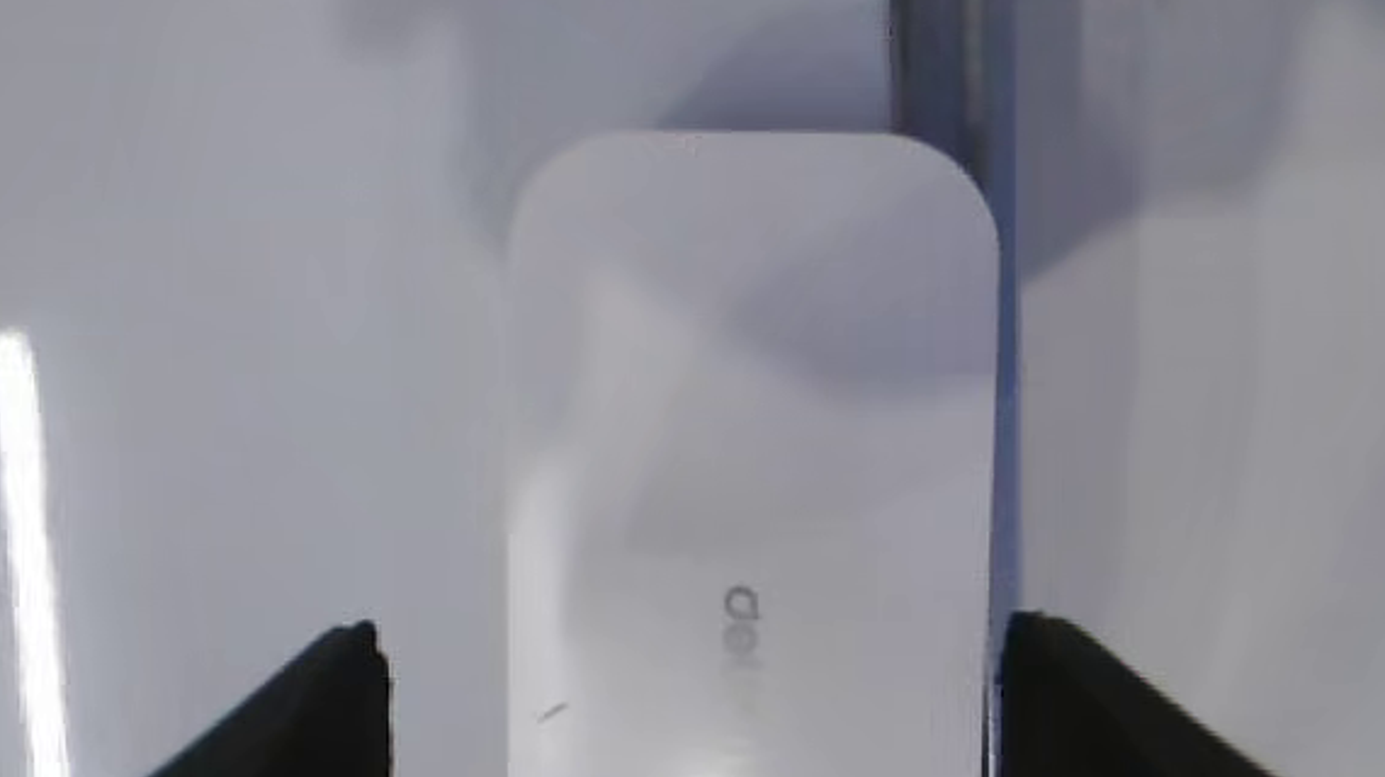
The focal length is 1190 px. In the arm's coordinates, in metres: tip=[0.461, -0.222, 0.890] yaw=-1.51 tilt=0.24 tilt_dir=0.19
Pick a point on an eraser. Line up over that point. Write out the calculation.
Eraser: at (754, 591)
Where the gripper would land: (689, 606)
Gap right in the picture: about 0.008 m
Gap up in the picture: about 0.003 m
Picture right, in the arm's axes = (cos(yaw), sin(yaw)) = (cos(-1.51), sin(-1.51)) = (0.061, -0.998)
Picture up, in the arm's axes = (-sin(yaw), cos(yaw)) = (0.998, 0.061)
Move = gap right * picture right + gap up * picture up = 0.008 * (0.061, -0.998) + 0.003 * (0.998, 0.061) = (0.003, -0.008) m
Goal = tip + move = (0.461, -0.222) + (0.003, -0.008) = (0.464, -0.230) m
Length of the move = sqrt(0.003^2 + (-0.008)^2) = 0.009 m
Lined up already (within 0.02 m)? 0.009 < 0.02, so yes
